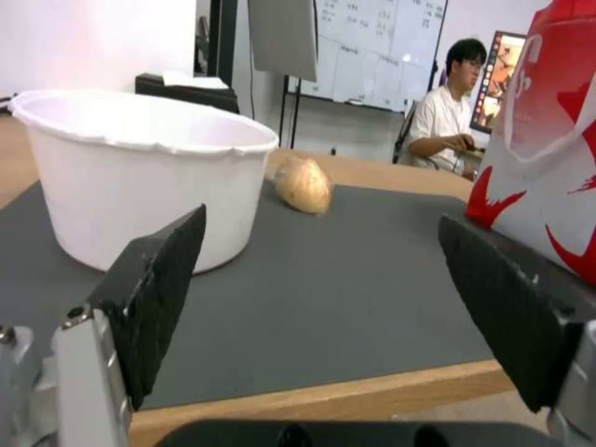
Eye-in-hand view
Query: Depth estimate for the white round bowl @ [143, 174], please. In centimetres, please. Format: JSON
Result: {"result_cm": 23.6}
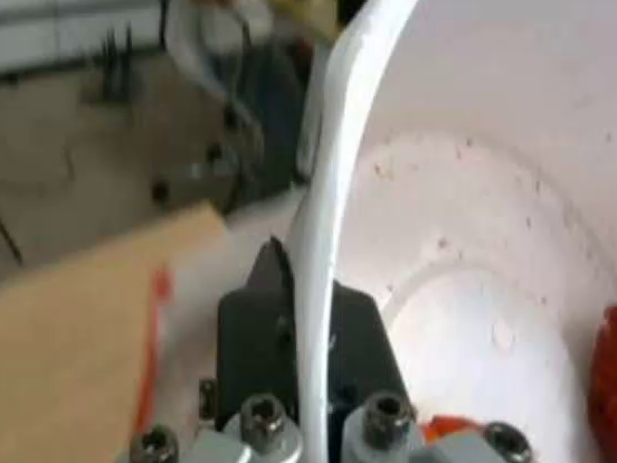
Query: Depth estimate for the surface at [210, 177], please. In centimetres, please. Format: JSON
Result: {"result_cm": 211.2}
